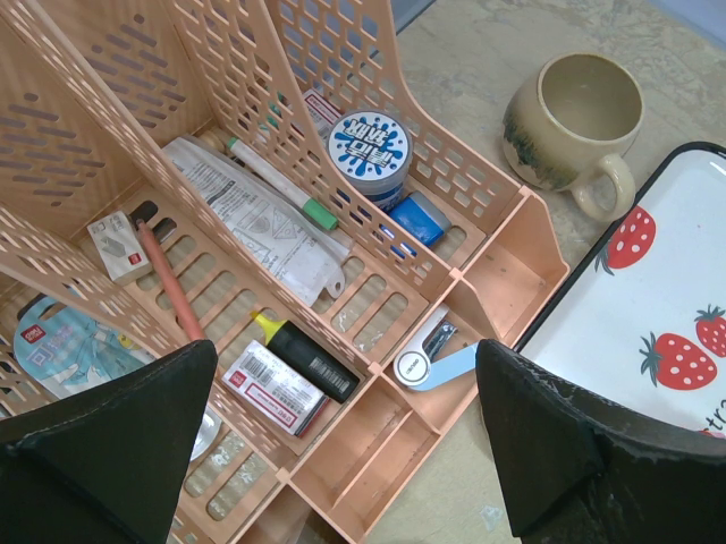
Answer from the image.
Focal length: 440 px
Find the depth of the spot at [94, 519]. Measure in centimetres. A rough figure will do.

approximately 8 centimetres

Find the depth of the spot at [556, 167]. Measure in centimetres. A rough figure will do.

approximately 35 centimetres

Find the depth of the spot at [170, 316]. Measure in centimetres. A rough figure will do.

approximately 35 centimetres

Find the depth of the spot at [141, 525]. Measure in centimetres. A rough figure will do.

approximately 10 centimetres

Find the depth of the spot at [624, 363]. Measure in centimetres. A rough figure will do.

approximately 36 centimetres

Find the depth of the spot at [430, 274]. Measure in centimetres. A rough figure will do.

approximately 32 centimetres

